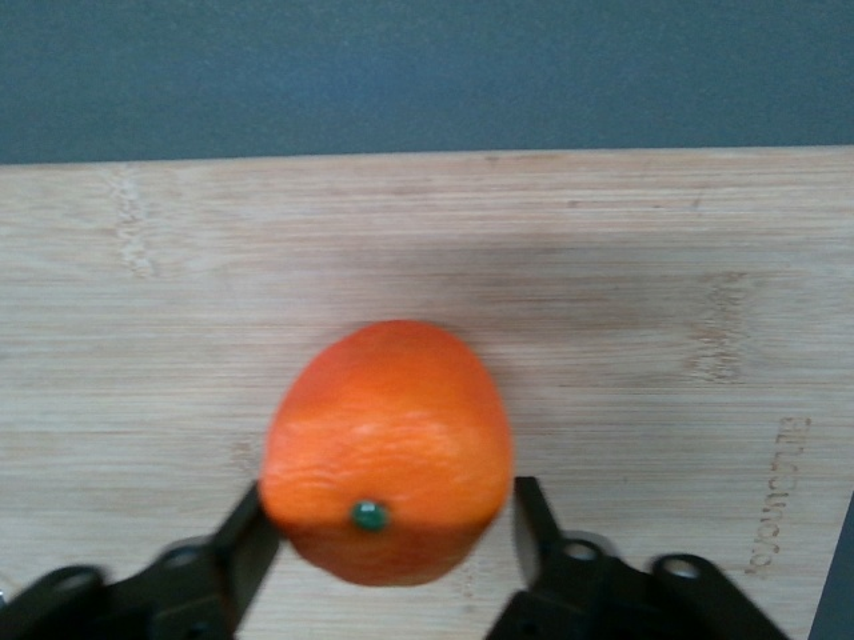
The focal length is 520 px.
Weighing the pale wooden board @ (654, 300) against the orange @ (387, 467) for camera distance, the nearer is the orange.
The orange @ (387, 467) is roughly 0.060 meters across.
Taking depth into account, the pale wooden board @ (654, 300) and the orange @ (387, 467) are 0.097 meters apart.
